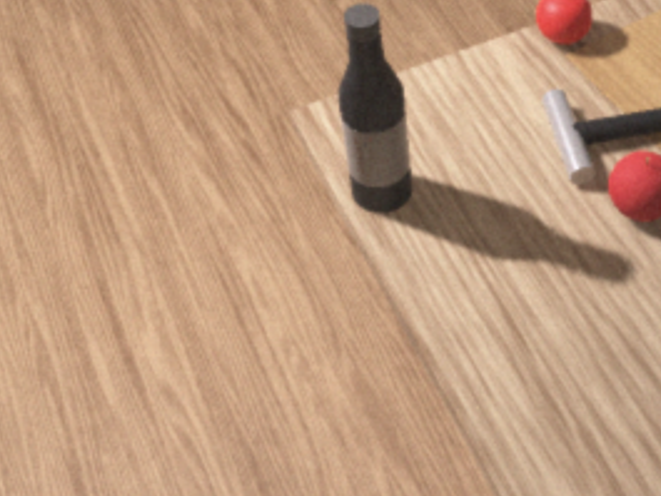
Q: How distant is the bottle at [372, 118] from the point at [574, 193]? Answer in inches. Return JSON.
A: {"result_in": 9.1}
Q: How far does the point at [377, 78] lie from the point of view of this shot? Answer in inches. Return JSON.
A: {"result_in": 40.8}
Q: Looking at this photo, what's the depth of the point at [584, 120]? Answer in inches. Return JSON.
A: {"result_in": 46.3}
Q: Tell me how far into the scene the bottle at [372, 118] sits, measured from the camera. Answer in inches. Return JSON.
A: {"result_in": 41.6}
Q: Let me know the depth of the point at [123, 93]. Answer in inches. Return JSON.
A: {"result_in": 101.5}
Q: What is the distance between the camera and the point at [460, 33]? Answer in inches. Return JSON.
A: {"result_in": 101.9}
